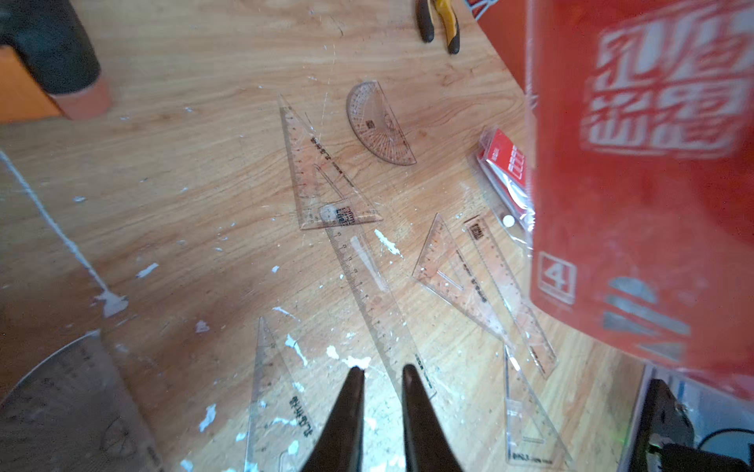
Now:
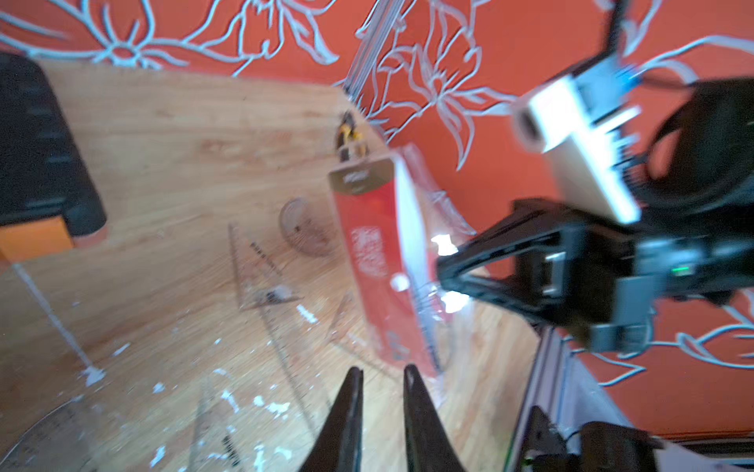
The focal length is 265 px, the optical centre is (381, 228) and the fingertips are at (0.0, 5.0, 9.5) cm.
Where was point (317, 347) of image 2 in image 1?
[402, 287]
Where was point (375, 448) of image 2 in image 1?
[478, 419]
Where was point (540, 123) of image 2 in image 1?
out of view
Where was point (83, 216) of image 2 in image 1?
[51, 51]
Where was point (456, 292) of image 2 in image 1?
out of view
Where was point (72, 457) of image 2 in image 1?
[94, 413]
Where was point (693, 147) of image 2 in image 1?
out of view
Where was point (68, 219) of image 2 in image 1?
[24, 54]
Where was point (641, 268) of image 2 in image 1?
out of view
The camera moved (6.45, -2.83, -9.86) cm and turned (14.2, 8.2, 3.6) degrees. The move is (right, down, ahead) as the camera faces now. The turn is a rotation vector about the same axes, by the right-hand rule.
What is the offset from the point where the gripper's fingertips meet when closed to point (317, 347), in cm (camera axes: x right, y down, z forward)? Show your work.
In image 1: (402, 287)
Lens distortion: small
Corrected for the turn = (402, 287) rotated by (-14.2, -8.2, -3.6) degrees = (370, 361)
Disparity in x = 370 - 317 = 53 px
Pixels from centre = 370 - 381 = -11 px
Depth = (focal length * move right - pixels from centre * move ahead) / disparity = (265 * 6.45 - (-11) * (-9.86)) / 53 = (1709.25 - 108.46) / 53 = 1600.79 / 53 = 30.2 cm
Right of the camera ~ -7.3 cm
Down from the camera ~ 12.7 cm
Offset = (right, down, depth) - fingertips = (-7.3, 12.7, 30.2) - (0.0, 5.0, 9.5) = (-7.3, 7.7, 20.7) cm
Between the fingers? no
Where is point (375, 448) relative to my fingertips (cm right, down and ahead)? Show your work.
In image 1: (478, 419)
Lens distortion: small
Corrected for the turn = (478, 419) rotated by (-14.2, -8.2, -3.6) degrees = (471, 521)
Disparity in x = 471 - 375 = 96 px
Pixels from centre = 471 - 381 = 90 px
Depth = (focal length * move right - pixels from centre * move ahead) / disparity = (265 * 6.45 - 90 * (-9.86)) / 96 = (1709.25 - (-887.4)) / 96 = 2596.65 / 96 = 27.0 cm
Right of the camera ~ -0.6 cm
Down from the camera ~ 21.0 cm
Offset = (right, down, depth) - fingertips = (-0.6, 21.0, 27.0) - (0.0, 5.0, 9.5) = (-0.6, 16.0, 17.5) cm
Between the fingers? no
